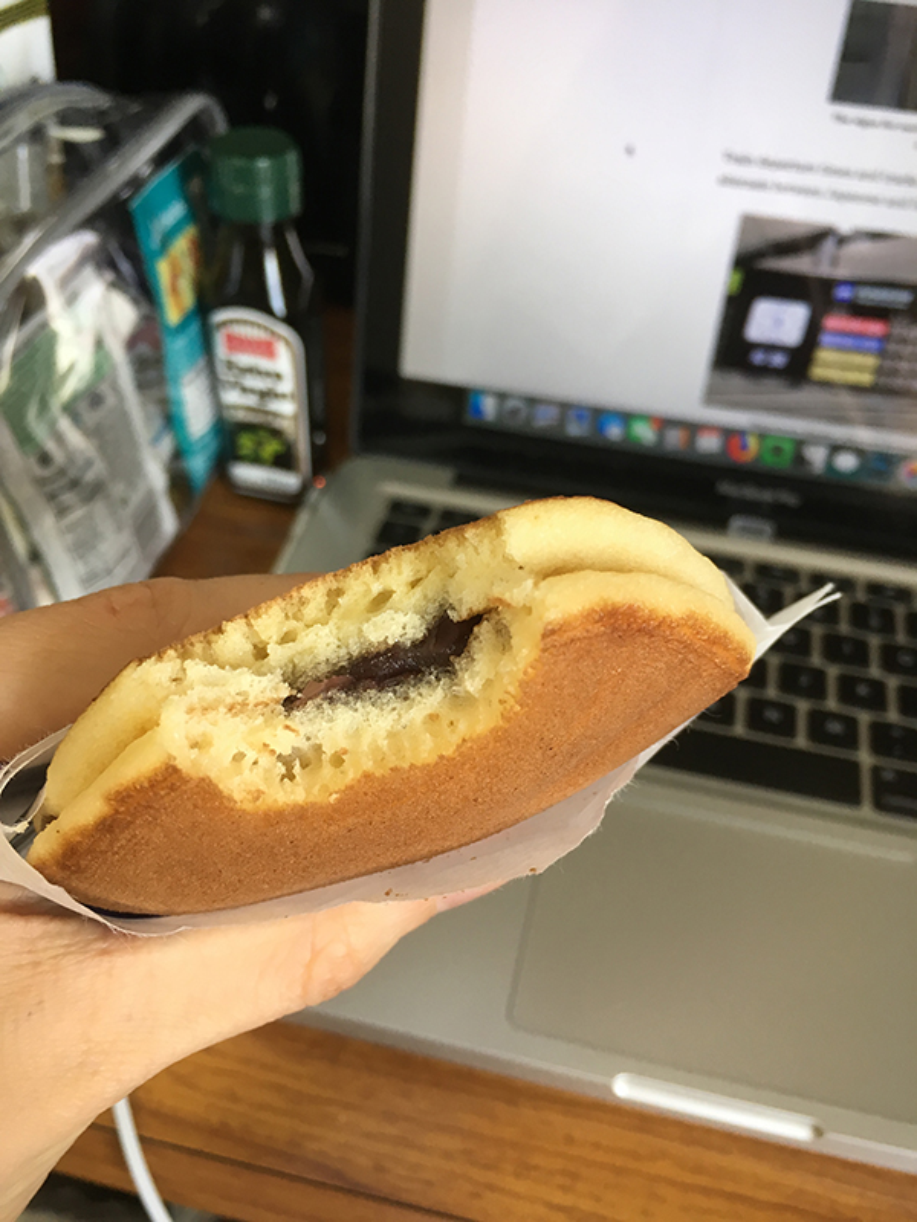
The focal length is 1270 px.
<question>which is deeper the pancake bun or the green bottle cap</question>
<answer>The green bottle cap.</answer>
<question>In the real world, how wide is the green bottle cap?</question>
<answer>About 28 mm.</answer>
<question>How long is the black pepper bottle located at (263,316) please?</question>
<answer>About 104 mm.</answer>
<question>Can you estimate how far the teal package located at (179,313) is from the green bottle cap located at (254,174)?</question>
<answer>About 53 mm.</answer>
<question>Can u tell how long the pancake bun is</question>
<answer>About 111 mm.</answer>
